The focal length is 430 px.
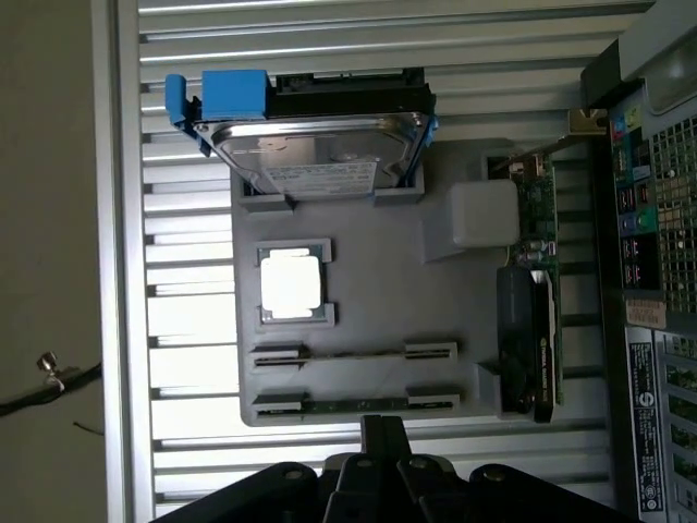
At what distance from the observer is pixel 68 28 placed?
1293 millimetres

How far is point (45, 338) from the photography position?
1252 mm

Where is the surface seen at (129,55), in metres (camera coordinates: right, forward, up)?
(-0.175, 0.339, 0.169)

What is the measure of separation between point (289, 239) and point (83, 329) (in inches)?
46.86

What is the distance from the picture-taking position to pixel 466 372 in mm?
317

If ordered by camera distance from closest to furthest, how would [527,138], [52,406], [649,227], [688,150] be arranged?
[688,150] → [649,227] → [527,138] → [52,406]

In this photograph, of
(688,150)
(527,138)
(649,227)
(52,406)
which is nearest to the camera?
(688,150)

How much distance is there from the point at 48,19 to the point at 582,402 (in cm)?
170.3

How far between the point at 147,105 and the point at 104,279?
0.467 ft

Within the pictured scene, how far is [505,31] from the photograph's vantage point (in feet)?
1.098

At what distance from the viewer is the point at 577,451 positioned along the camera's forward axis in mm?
322

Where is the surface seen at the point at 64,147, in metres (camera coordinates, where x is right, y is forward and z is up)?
(-0.847, 1.269, 0.356)

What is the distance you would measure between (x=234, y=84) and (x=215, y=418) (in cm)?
25.3

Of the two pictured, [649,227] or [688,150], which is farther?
[649,227]

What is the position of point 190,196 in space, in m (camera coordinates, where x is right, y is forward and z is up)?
(-0.124, 0.336, 0.055)

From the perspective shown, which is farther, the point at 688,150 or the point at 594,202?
the point at 594,202

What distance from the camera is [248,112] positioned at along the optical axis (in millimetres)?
172

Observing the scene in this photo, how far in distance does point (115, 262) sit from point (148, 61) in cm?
16.3

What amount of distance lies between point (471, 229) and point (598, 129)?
86mm

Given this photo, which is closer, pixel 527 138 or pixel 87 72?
pixel 527 138

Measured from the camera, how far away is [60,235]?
125.7 centimetres

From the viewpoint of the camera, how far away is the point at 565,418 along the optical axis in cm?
32.2

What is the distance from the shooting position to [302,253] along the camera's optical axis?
12.28 inches
